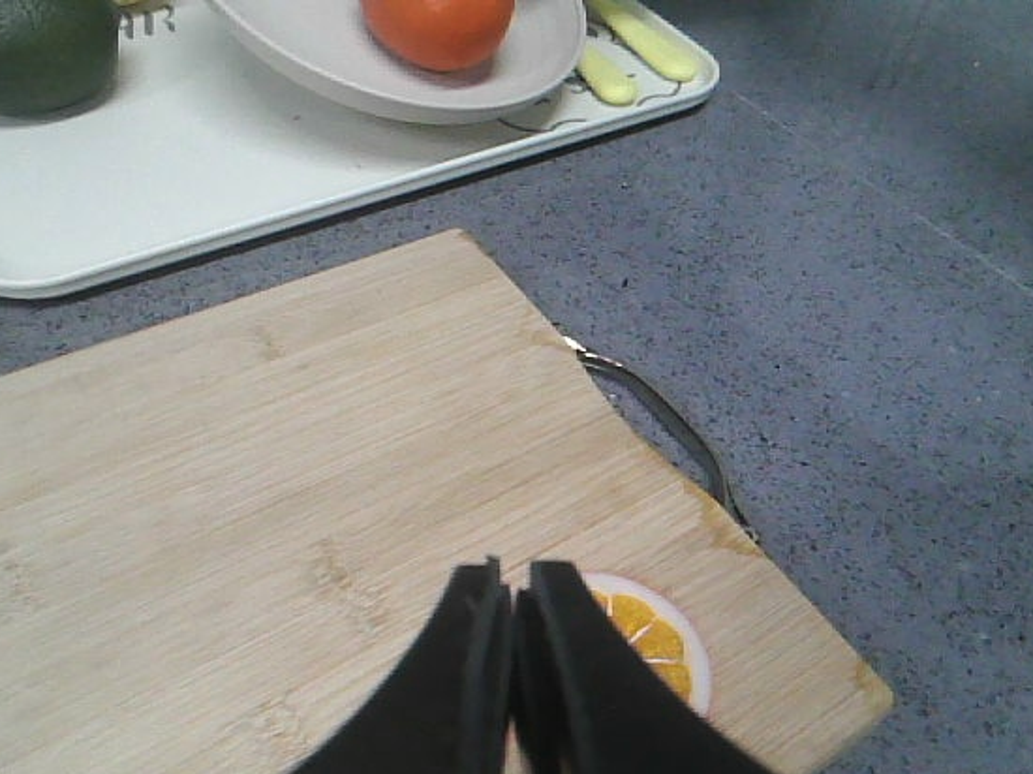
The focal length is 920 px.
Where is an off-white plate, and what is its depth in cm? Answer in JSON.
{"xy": [316, 42], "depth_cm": 44.7}
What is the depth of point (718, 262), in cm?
40.3
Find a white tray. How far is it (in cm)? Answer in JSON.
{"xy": [207, 151], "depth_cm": 42.0}
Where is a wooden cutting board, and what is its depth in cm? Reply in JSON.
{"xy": [186, 526], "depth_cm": 27.8}
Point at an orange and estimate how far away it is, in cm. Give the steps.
Pixel: (442, 36)
Edges: (374, 35), (504, 35)
Apparent size = 504 - 374 = 130 px
True size ≈ 5.9 cm
Depth = focal length × true size / apparent size = 920 × 5.9 / 130 = 41.8 cm
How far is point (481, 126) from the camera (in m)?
0.452
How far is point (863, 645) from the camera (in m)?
0.285
